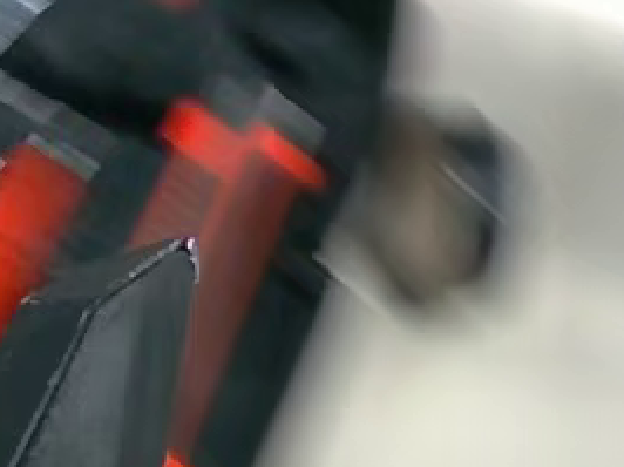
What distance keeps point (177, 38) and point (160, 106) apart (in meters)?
0.027

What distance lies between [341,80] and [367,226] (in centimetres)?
4.7

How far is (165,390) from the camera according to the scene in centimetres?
9.5

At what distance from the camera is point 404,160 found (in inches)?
10.60

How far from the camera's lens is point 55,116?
24.1 cm

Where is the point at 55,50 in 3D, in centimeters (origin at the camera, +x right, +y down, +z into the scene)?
(-6.8, -4.9, 25.7)

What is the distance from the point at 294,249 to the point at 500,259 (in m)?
0.064

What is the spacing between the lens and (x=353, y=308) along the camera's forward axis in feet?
0.795

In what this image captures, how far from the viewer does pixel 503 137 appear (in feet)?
0.993

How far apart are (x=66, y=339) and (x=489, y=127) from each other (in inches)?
9.64

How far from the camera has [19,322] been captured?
0.257 feet

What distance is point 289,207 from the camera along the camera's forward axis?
0.786 ft

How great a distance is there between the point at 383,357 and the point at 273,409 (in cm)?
3.6

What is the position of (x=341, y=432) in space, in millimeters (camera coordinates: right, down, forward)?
(7, 46, 217)

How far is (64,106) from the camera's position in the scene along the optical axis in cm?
24.4

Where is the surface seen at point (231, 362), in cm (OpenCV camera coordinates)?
(-1.7, 2.8, 20.6)

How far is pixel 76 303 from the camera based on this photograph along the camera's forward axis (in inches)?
3.13
